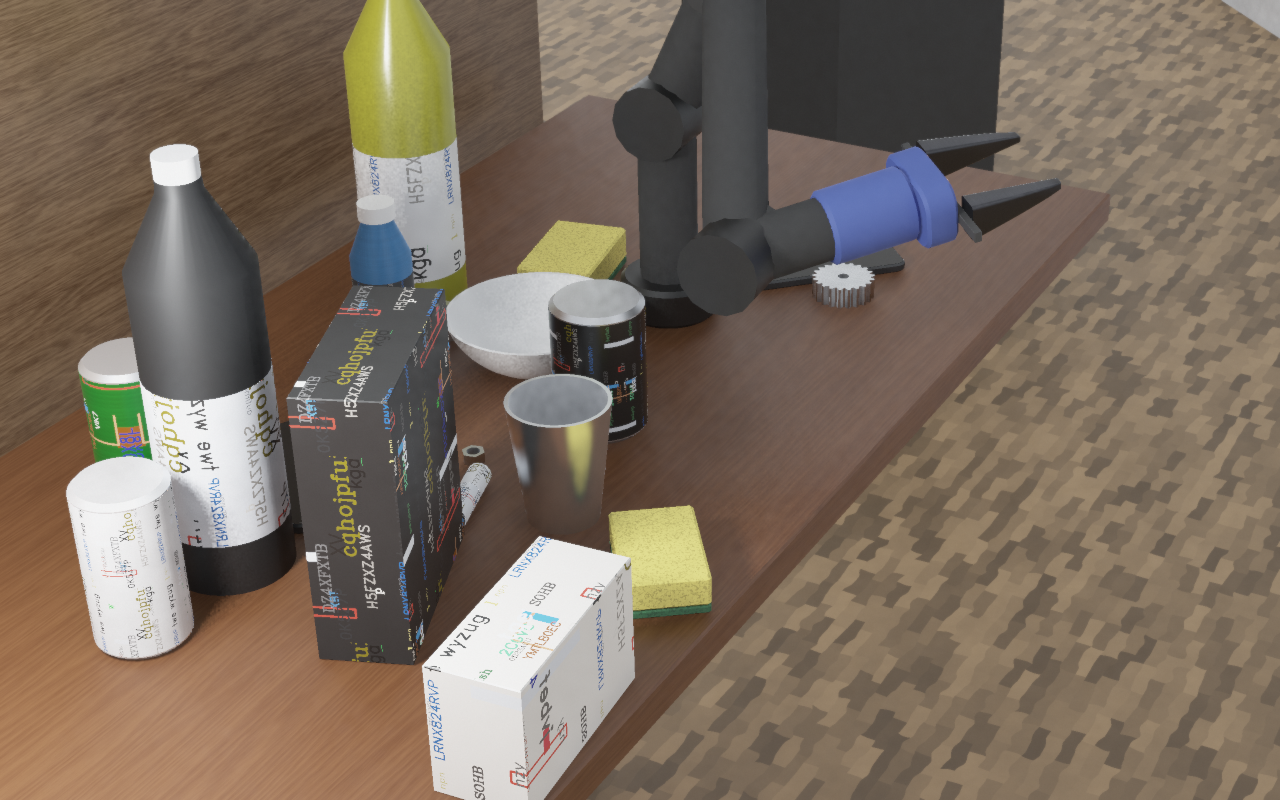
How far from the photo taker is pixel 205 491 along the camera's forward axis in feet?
4.46

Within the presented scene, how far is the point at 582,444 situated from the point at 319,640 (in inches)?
9.04

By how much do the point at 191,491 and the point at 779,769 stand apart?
57.63 inches

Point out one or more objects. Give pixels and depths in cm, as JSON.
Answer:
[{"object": "box", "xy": [530, 673], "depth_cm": 116.0}, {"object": "bottle", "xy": [209, 382], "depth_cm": 131.9}]

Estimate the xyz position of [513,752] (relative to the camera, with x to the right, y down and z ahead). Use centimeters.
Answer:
(-7.3, 20.4, 117.0)

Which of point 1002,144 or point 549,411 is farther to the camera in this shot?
point 1002,144

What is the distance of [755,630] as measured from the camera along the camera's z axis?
2.94 m

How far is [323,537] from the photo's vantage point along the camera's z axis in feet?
4.21

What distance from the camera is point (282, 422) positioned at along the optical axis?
1.61 m

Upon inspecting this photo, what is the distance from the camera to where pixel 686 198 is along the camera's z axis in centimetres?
169.4

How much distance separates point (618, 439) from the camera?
156.3cm

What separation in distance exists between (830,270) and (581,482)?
0.44 m

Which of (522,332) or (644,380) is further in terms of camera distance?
(522,332)

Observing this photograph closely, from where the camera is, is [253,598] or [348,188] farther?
[348,188]

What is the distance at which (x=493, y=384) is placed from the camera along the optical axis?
165.4 centimetres

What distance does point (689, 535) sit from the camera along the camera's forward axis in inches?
55.07

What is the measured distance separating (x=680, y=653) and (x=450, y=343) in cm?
48.3

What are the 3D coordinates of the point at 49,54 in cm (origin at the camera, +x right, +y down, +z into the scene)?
(-47.1, -27.6, 161.3)
